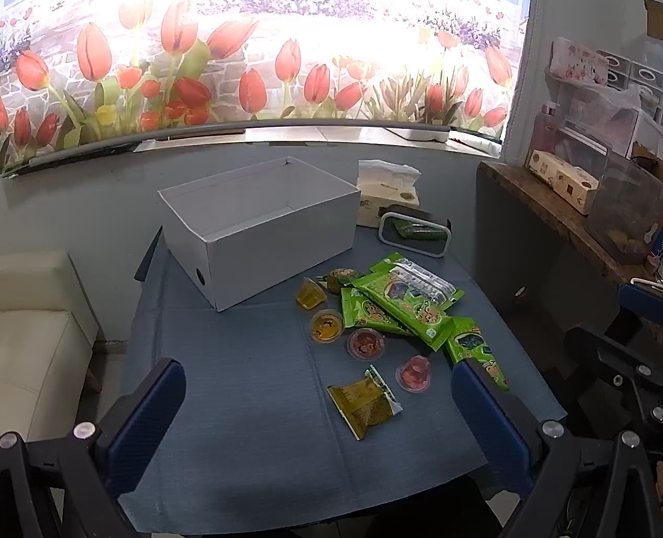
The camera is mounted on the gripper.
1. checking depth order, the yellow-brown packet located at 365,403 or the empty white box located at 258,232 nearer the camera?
It's the yellow-brown packet.
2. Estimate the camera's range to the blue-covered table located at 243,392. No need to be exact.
Depth: 349 millimeters.
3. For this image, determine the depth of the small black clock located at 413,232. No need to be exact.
The camera is 597 millimeters from the small black clock located at 413,232.
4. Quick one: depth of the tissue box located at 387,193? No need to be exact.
Its depth is about 637 millimeters.
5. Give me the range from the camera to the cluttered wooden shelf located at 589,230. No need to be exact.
Roughly 557 millimeters from the viewpoint.
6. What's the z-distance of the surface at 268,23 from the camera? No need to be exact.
About 513 millimeters.
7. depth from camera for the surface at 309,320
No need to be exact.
The camera is 452 millimeters from the surface at 309,320.
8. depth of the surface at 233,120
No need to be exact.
About 631 millimeters.
